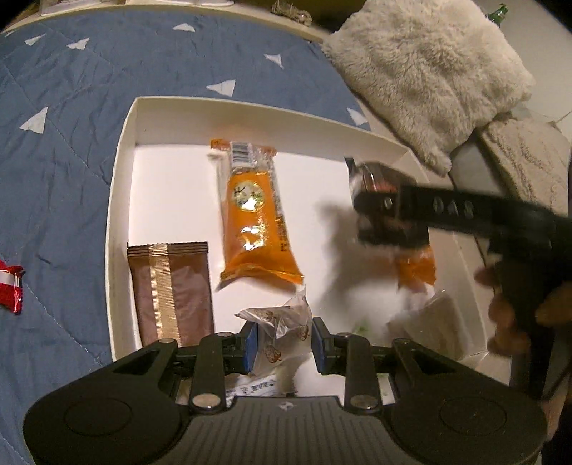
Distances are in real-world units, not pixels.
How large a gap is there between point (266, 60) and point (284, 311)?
0.365 meters

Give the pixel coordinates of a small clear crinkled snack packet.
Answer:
(282, 322)

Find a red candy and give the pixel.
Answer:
(11, 286)

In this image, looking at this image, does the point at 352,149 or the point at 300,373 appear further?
the point at 352,149

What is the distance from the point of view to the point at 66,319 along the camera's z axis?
12.7 centimetres

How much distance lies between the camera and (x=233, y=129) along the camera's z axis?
0.217m

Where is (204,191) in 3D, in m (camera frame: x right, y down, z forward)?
(-0.065, -0.057, 0.206)

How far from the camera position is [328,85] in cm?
35.2

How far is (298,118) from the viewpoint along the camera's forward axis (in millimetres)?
227

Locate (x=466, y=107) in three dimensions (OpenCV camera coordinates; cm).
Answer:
(33.2, -28.2, 34.3)

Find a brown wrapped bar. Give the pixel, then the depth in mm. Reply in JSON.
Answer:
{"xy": [171, 289], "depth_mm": 153}

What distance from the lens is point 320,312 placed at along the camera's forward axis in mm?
207

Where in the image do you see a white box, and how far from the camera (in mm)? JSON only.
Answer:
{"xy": [123, 143], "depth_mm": 142}

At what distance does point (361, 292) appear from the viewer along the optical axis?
0.234 m

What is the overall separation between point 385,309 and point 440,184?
374mm

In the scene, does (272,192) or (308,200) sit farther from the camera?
(308,200)

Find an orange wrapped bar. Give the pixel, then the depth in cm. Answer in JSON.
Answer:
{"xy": [254, 215], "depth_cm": 18.0}

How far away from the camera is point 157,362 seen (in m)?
0.077

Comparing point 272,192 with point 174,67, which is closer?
point 272,192

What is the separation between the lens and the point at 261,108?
8.12 inches

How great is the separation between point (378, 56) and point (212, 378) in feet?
1.666

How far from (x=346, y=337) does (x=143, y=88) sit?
0.965 ft
